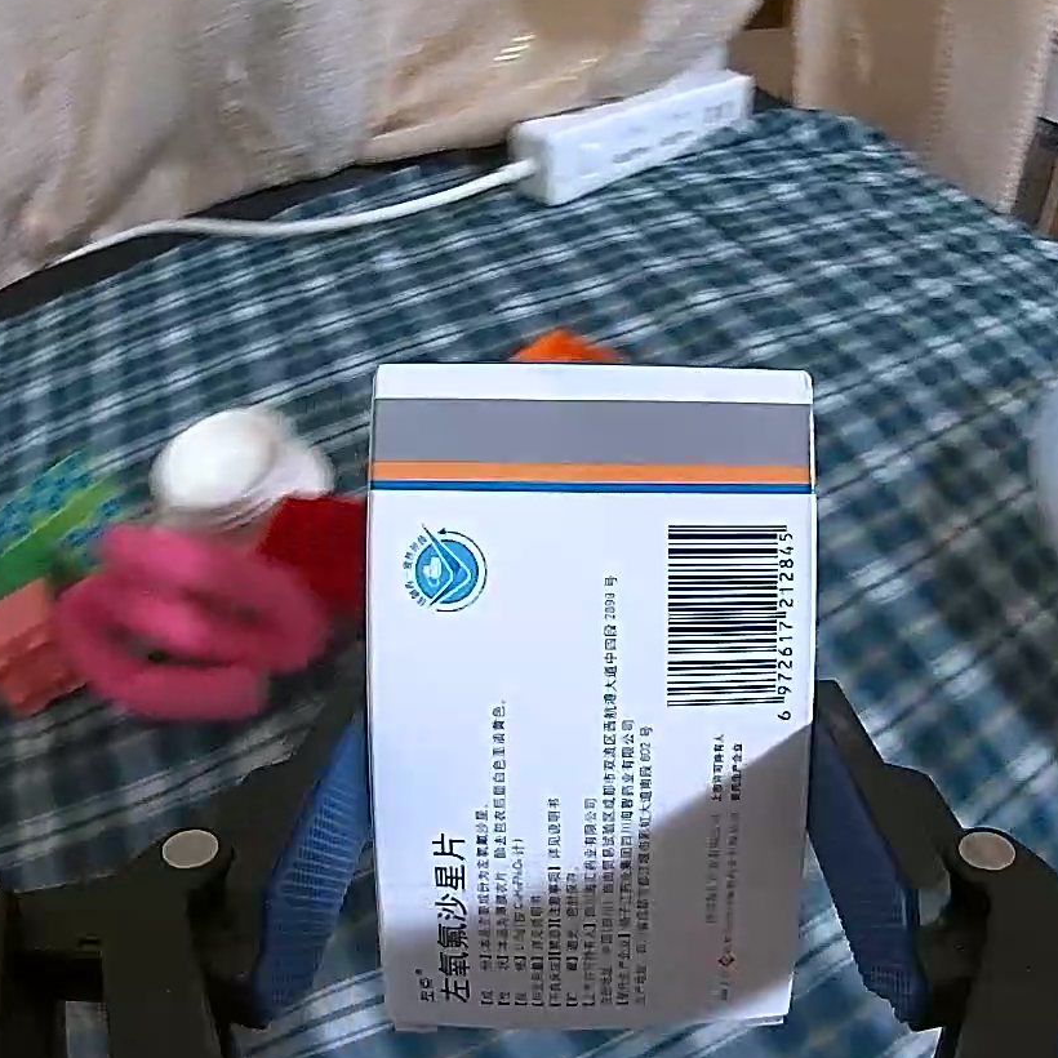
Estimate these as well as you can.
> If the white power strip @ [634, 138] and the white cap @ [232, 466] were packed into a tray keeping their left-to-right order from the photo, which end would the white cap @ [232, 466] go in, right or left?
Left
> Someone behind the camera is looking at the white cap @ [232, 466]. Which way should they turn their head to see the white power strip @ [634, 138], right or left?
Right
> Dragging both straight at the camera, does the white cap @ [232, 466] reach it after the white power strip @ [634, 138]?
No
